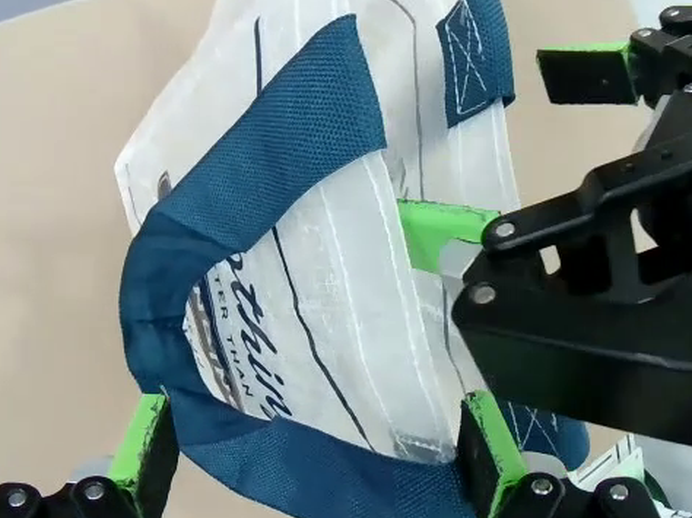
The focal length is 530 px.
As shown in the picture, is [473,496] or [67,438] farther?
[67,438]

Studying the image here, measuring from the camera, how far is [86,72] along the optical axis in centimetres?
37.3

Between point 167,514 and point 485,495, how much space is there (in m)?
0.352

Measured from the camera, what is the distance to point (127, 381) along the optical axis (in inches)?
14.76

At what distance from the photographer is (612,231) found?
0.359ft

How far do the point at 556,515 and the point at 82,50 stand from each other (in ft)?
1.449

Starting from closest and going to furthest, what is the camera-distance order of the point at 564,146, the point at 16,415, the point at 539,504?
the point at 539,504, the point at 16,415, the point at 564,146

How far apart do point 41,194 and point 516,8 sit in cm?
52.5

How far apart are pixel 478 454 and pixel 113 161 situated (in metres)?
0.359

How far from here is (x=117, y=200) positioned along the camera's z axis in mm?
380

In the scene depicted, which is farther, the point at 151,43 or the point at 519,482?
the point at 151,43

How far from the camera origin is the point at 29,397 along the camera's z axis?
0.345 meters

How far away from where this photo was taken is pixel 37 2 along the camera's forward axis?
1.108m

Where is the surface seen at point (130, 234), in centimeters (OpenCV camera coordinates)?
(-16.6, -1.9, 38.3)

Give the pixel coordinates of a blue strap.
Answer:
(263,132)

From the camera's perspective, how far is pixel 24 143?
35.4 centimetres

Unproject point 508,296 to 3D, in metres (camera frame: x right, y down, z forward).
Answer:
(0.035, 0.008, 0.111)

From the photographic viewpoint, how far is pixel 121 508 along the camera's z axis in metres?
0.084
